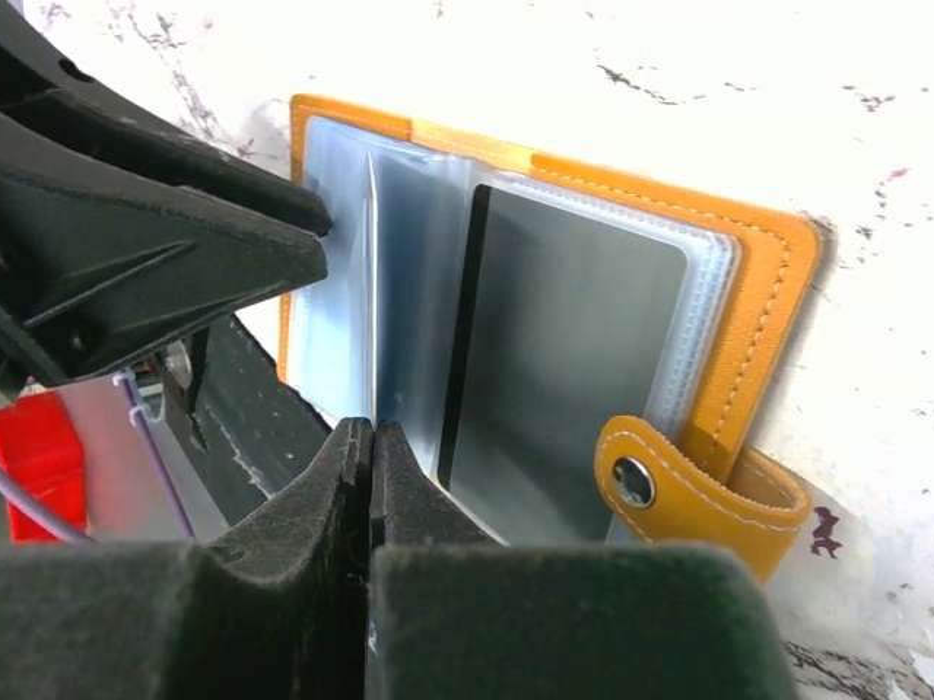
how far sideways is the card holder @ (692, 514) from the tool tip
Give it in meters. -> right 0.055
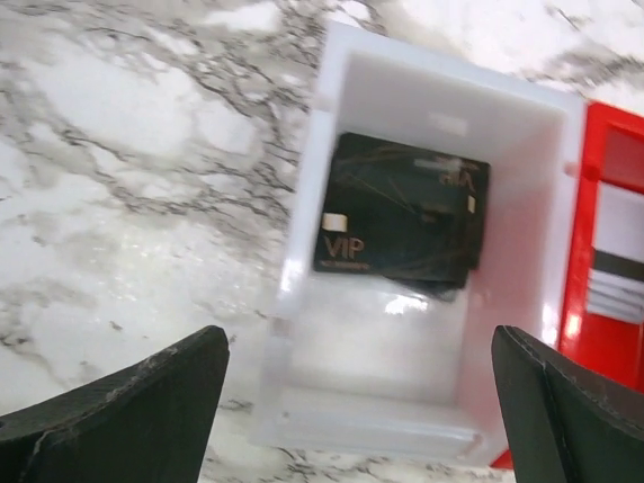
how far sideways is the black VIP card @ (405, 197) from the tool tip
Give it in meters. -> right 0.019
